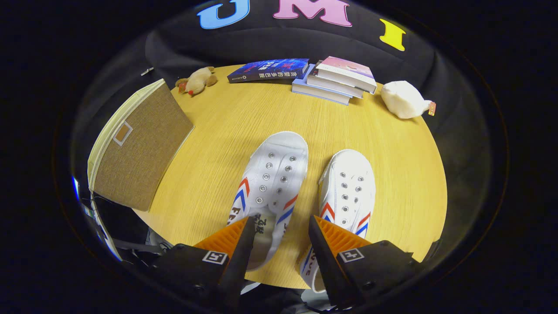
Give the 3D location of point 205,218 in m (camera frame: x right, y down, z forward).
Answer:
(-0.128, 0.106, 0.195)

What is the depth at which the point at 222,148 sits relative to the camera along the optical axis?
265mm

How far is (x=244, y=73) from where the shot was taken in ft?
1.192

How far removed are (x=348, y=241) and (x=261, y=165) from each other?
0.139 m

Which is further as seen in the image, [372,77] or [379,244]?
[372,77]

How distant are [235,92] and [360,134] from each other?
379 mm

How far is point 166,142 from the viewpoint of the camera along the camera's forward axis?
0.735 ft

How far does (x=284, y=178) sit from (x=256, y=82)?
0.411 m

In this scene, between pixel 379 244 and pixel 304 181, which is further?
pixel 304 181

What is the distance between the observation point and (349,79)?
26.8cm

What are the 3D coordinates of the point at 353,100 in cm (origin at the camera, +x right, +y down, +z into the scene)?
(20.7, -20.9, 34.5)

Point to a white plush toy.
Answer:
[404, 100]

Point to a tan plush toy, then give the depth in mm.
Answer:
[197,80], 374 mm

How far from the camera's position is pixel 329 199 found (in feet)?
0.536

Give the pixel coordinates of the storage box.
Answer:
[139, 144]

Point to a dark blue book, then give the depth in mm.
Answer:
(268, 70), 340 mm

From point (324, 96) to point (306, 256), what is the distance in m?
0.398

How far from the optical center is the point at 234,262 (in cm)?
6.4

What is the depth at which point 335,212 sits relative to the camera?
152 mm

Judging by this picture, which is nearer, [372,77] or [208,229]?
[208,229]

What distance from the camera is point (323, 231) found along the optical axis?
0.106 meters

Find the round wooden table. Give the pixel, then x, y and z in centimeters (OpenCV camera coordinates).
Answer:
(209,144), at (-15.6, -4.5, 27.3)
